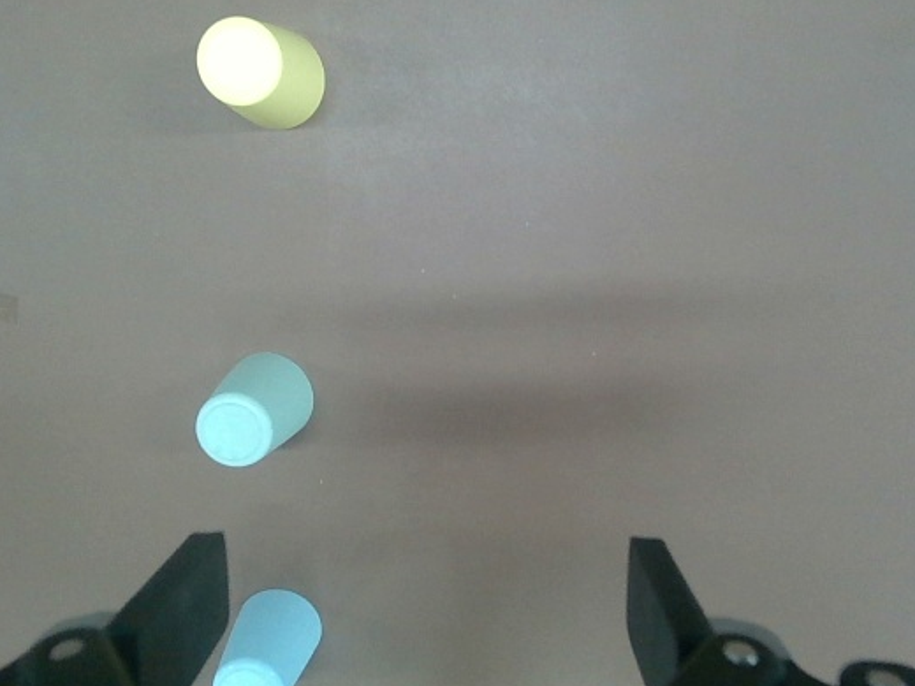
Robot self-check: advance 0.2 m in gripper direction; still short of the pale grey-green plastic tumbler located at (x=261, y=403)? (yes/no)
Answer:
Yes.
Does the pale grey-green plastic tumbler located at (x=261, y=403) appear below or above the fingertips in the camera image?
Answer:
The pale grey-green plastic tumbler located at (x=261, y=403) appears above the fingertips in the camera image.
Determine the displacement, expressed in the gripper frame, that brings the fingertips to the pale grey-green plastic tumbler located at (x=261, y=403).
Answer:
The gripper should go 0.143 m to the left, 0.049 m down and 0.323 m forward.
